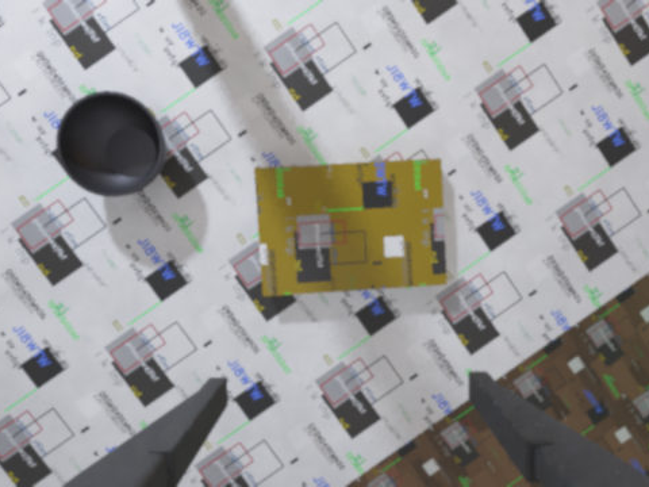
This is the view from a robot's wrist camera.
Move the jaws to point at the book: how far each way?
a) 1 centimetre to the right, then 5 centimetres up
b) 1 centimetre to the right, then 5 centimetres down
a) 1 centimetre to the right, then 5 centimetres up
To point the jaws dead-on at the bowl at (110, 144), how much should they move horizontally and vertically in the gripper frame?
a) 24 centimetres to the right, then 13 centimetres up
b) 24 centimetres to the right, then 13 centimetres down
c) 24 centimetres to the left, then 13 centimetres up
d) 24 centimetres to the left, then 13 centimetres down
c) 24 centimetres to the left, then 13 centimetres up
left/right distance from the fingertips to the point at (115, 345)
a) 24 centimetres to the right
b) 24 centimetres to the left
b) 24 centimetres to the left
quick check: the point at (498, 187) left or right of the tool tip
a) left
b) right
b) right
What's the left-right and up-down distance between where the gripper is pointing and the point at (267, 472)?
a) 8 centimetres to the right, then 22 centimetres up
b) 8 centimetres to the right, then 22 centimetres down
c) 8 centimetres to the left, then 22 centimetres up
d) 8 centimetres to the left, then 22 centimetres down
d) 8 centimetres to the left, then 22 centimetres down
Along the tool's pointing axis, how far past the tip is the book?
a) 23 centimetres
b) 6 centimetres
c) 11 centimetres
a) 23 centimetres
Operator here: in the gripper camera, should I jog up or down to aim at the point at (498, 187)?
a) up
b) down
a) up
